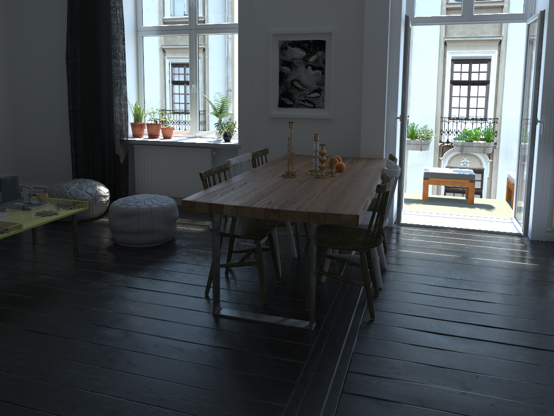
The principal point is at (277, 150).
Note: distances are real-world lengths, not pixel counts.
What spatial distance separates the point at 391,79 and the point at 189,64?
2.50 m

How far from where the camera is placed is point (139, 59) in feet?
19.6

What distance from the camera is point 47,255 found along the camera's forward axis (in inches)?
153

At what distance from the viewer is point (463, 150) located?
19.8 ft

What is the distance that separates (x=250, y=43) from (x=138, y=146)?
182 centimetres

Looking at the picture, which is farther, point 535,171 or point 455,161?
point 455,161

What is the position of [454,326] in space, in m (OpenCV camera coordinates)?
(1.03, 1.02, 2.77)

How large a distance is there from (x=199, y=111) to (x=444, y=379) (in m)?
4.28

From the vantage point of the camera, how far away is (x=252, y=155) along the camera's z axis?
404 centimetres

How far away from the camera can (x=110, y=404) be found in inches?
80.5

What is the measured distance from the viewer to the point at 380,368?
234 centimetres

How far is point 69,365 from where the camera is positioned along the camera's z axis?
91.9 inches

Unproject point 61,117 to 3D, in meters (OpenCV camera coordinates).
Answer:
(-2.64, -0.41, 5.86)

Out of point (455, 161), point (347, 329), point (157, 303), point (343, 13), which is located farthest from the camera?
point (455, 161)

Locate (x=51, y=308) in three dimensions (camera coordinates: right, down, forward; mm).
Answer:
(-1392, 969, 2936)

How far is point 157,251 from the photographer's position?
4010mm

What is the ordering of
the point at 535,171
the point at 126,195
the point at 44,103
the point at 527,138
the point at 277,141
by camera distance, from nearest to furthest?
1. the point at 535,171
2. the point at 277,141
3. the point at 126,195
4. the point at 44,103
5. the point at 527,138

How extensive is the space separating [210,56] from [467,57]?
337 inches

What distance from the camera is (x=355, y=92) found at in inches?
188

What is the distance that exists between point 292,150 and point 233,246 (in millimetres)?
1822

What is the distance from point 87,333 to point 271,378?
1093 mm

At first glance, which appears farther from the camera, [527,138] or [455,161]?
[455,161]

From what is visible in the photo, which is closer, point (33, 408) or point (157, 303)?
point (33, 408)
